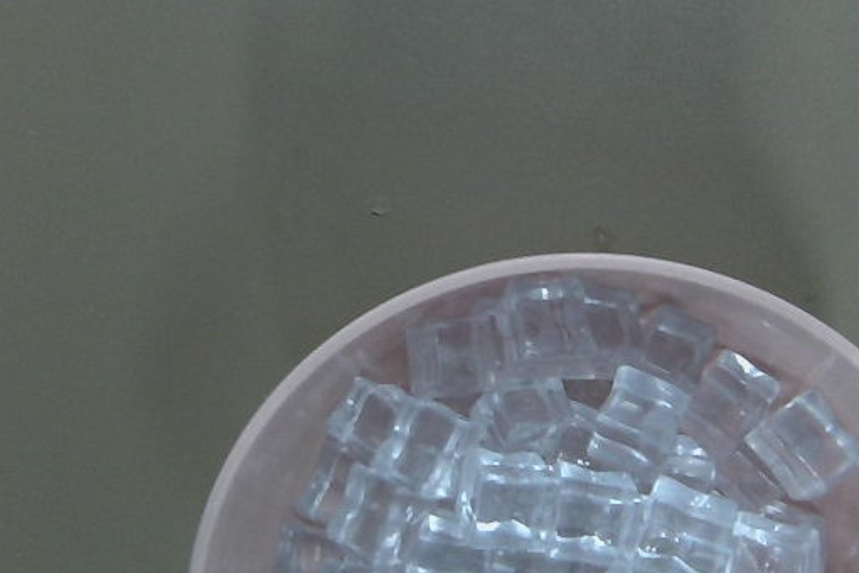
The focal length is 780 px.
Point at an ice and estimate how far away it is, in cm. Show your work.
Location: (807, 450)
Endpoints: (777, 411), (836, 482)
Size in pixels = √((836 − 777)² + (482 − 411)²) = 92 px
True size ≈ 2.6 cm
Distance = focal length × true size ÷ size in pixels = 780 × 2.6 ÷ 92 = 22.0 cm
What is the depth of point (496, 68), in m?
0.275
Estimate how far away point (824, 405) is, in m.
0.222
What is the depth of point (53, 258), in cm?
29.0
